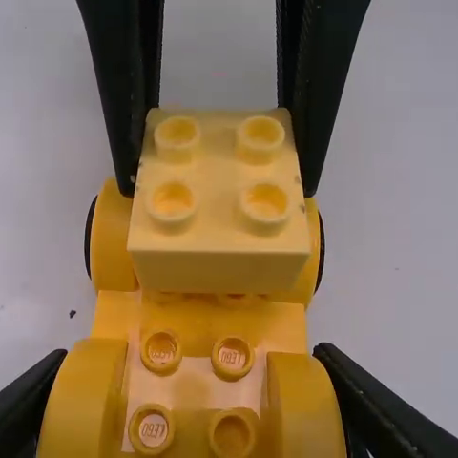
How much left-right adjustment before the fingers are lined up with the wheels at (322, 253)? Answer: 3 cm to the right
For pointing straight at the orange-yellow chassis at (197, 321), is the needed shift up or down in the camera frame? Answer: up
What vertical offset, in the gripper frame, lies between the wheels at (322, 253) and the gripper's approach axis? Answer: 3 cm up
